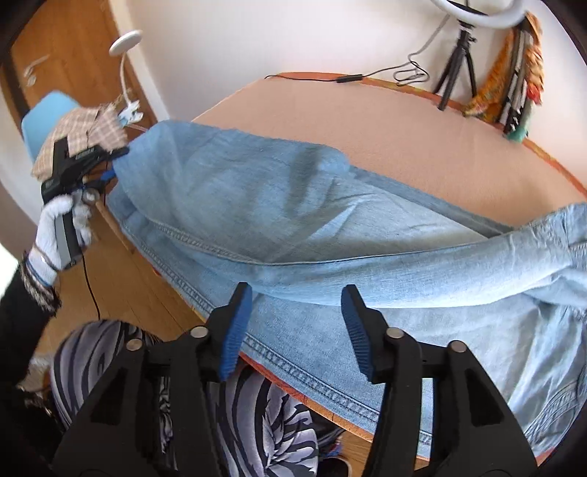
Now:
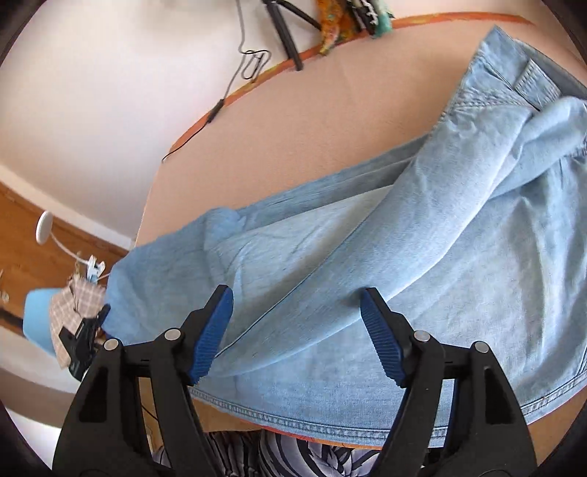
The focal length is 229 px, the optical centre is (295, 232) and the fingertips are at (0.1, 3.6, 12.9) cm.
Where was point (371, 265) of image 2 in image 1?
[469, 272]
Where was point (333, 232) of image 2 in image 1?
[443, 236]
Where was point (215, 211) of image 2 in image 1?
[334, 150]
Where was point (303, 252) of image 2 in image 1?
[418, 233]
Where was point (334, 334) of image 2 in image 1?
[393, 309]
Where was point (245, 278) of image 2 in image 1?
[355, 218]
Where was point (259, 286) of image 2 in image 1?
[365, 232]
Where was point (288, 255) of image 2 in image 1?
[405, 226]
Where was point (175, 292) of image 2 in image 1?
[233, 183]
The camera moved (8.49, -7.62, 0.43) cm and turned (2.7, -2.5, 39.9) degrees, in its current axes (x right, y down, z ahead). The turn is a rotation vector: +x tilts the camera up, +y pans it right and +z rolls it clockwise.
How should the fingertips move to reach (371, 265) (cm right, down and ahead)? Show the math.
Match in image 1: (469, 272)
Lens distortion: too large to triangulate
Depth ≈ 12.4 cm
Right of the camera ≈ 4.3 cm
Down from the camera ≈ 1.8 cm
Offset = (right, down, depth) - fingertips = (4.3, 1.8, 12.4) - (0.1, 3.6, 12.9) = (4.2, -1.8, -0.5) cm
Would the fingertips close on that exact spot? no
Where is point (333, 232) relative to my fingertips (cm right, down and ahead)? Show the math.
Match in image 1: (443, 236)
Lens distortion: too large to triangulate
Depth ≈ 16.6 cm
Right of the camera = (x - centre x) · depth / focal length = (333 - 295) · 16.6 / 229 = 2.8 cm
Down from the camera = (y - centre y) · depth / focal length = (232 - 232) · 16.6 / 229 = 0.0 cm
Offset = (right, down, depth) - fingertips = (2.8, 0.0, 16.6) - (0.1, 3.6, 12.9) = (2.7, -3.6, 3.7) cm
Would the fingertips close on that exact spot? no
